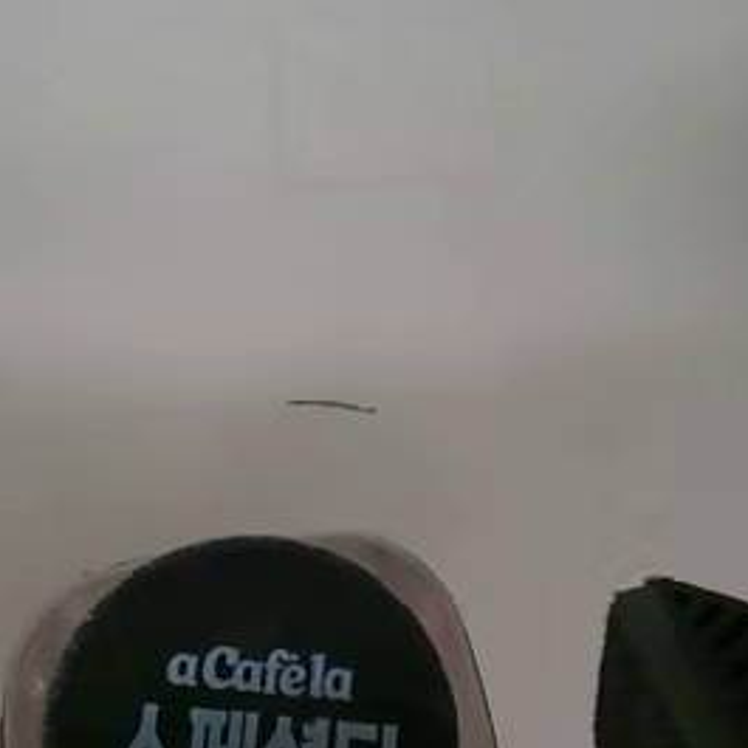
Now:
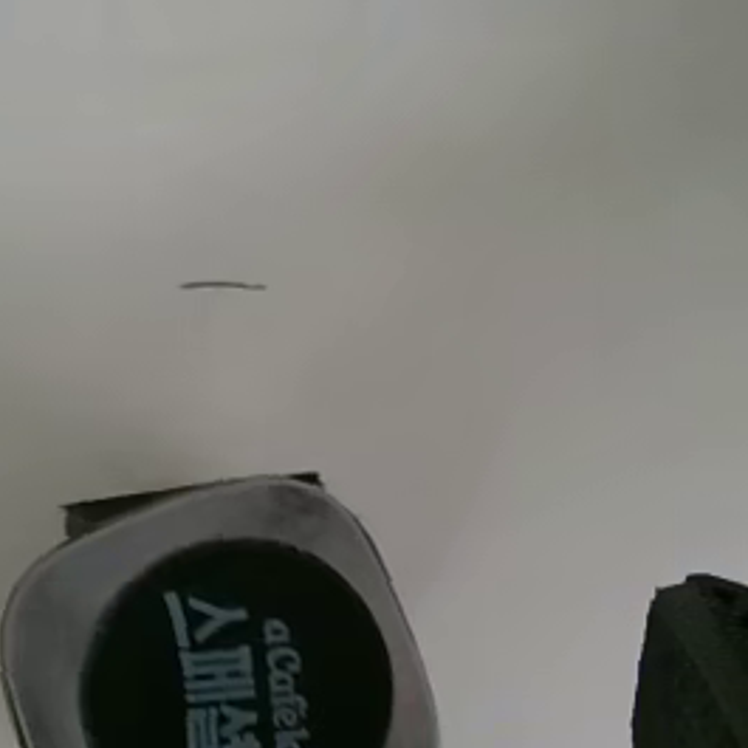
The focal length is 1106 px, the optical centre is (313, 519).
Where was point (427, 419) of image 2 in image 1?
[568, 576]
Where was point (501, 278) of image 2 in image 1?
[665, 430]
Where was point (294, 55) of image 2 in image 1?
[459, 182]
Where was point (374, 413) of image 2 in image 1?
[507, 563]
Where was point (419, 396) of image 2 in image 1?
[560, 550]
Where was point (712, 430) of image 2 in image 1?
out of view
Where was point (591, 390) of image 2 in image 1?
out of view
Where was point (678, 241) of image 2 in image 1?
out of view
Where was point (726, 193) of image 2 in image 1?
out of view
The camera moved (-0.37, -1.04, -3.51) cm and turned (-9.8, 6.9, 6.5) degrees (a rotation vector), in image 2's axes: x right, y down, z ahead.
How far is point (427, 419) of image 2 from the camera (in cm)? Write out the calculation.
In image 1: (568, 576)
Lens distortion: small
With the camera's turn undone = (568, 576) rotated by (9.8, -6.9, -6.5) degrees = (426, 366)
Shift in y = 366 - 419 = -53 px
Pixels from centre = 366 - 519 = -153 px
Depth = (focal length * move down - pixels from centre * move ahead) / shift = (1106 * (-1.04) - (-153) * (-3.51)) / (-53) = (-1150.24 - 537.03) / (-53) = -1687.27 / (-53) = 31.8 cm
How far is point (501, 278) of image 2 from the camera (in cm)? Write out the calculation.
In image 1: (665, 430)
Lens distortion: small
With the camera's turn undone = (665, 430) rotated by (9.8, -6.9, -6.5) degrees = (509, 208)
Shift in y = 208 - 278 = -70 px
Pixels from centre = 208 - 519 = -311 px
Depth = (focal length * move down - pixels from centre * move ahead) / shift = (1106 * (-1.04) - (-311) * (-3.51)) / (-70) = (-1150.24 - 1091.61) / (-70) = -2241.85 / (-70) = 32.0 cm
